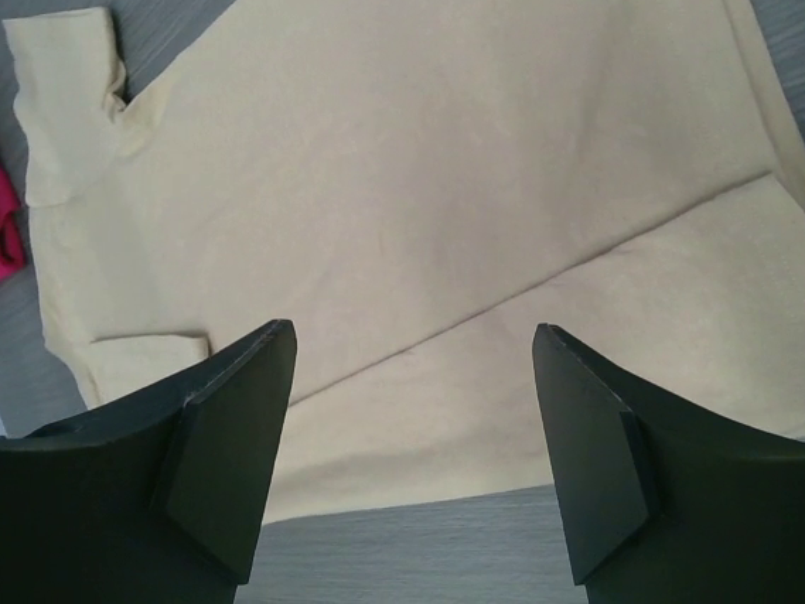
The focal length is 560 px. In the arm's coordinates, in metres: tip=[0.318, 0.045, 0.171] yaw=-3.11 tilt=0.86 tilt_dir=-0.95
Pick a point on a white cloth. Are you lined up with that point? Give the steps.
White cloth: at (433, 116)
Where the gripper would land if lowered vertically: (581, 251)
Error right in the image ≈ -0.085 m
Error up in the image ≈ 0.067 m
Image right, in the arm's axes = (cos(yaw), sin(yaw)) = (cos(-3.11), sin(-3.11)) = (-1.000, -0.032)
Image up, in the arm's axes = (-sin(yaw), cos(yaw)) = (0.032, -1.000)
Move = error right × image right + error up × image up = -0.085 × (-1.000, -0.032) + 0.067 × (0.032, -1.000) = (0.087, -0.064) m
New position = tip + move = (0.318, 0.045) + (0.087, -0.064) = (0.405, -0.019) m
Distance to move = √(0.087² + (-0.064)²) = 0.108 m
Lined up (within 0.02 m)? 0.108 ≥ 0.02, so no
